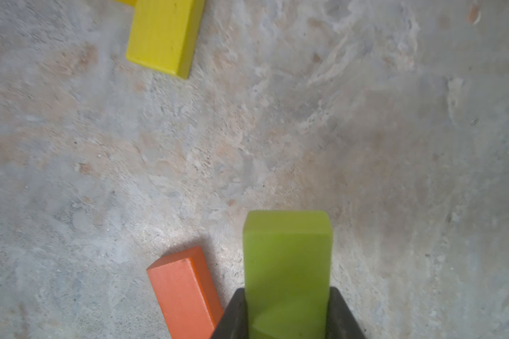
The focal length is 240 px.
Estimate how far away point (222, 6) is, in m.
0.138
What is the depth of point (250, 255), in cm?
8.2
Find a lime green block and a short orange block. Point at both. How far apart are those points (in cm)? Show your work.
Lime green block: pixel (286, 237), depth ≈ 7.9 cm
Short orange block: pixel (179, 274), depth ≈ 13.9 cm
Gap across the image ≈ 7.3 cm
Depth gap = 13.9 − 7.9 = 6.0 cm
Total distance = √(gap across the image² + depth gap²) = √(7.3² + 6.0²) = 9.4 cm
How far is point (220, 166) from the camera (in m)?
0.147
